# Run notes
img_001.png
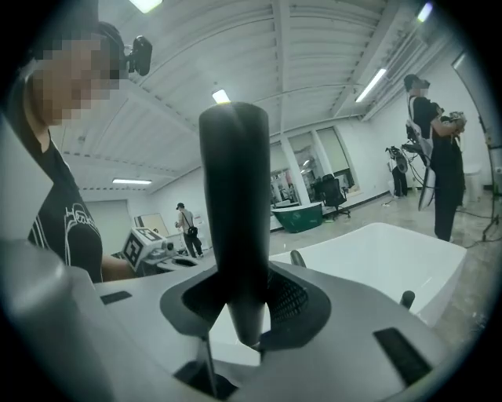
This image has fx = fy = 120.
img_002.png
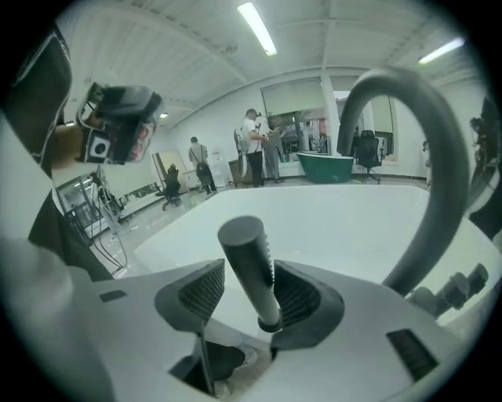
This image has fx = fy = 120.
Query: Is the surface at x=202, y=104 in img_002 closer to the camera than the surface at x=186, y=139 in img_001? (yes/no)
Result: No
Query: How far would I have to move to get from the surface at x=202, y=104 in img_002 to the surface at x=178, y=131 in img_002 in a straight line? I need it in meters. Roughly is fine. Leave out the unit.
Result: 1.5
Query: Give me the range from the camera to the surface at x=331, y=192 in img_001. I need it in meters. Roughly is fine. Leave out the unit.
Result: 2.7
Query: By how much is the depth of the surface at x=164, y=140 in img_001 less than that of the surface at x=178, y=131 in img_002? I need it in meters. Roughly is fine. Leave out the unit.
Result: 1.6
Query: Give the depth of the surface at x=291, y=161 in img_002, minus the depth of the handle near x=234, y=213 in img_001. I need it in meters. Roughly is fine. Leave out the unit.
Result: 2.8
